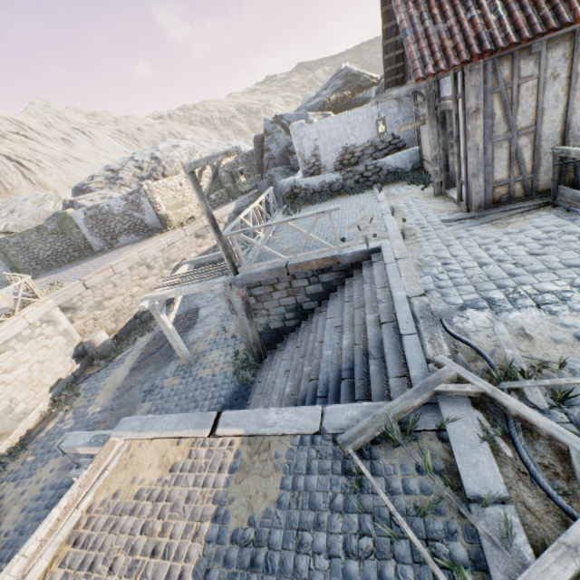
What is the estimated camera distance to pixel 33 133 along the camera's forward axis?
6256 cm

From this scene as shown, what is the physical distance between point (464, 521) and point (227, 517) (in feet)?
6.54

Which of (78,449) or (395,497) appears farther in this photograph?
(78,449)

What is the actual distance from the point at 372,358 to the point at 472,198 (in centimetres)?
468

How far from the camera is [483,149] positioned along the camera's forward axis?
19.5 ft

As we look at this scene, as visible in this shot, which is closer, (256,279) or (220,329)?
(256,279)

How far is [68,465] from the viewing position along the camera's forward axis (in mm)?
8406

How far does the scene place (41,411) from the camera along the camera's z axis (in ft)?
36.2

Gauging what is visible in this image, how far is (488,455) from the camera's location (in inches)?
94.2

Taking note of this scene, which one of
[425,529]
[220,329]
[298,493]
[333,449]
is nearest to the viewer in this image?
[425,529]

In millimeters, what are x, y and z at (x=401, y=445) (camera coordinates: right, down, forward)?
(1002, 1391, 2596)

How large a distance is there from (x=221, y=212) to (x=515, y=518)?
19.6 meters

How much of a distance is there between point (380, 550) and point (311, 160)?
13275mm

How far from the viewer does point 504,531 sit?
6.48 ft

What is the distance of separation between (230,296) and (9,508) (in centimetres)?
805

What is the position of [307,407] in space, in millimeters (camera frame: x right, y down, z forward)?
(211, 1400, 3459)

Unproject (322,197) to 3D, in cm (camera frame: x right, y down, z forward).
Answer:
(136, -392, 1225)

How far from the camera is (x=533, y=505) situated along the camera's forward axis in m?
2.09

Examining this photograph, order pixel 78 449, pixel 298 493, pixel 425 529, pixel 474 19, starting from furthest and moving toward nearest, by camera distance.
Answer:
pixel 474 19
pixel 78 449
pixel 298 493
pixel 425 529

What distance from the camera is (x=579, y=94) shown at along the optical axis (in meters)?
5.28

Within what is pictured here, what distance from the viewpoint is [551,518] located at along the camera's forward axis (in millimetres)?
2000

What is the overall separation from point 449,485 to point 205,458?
8.13ft
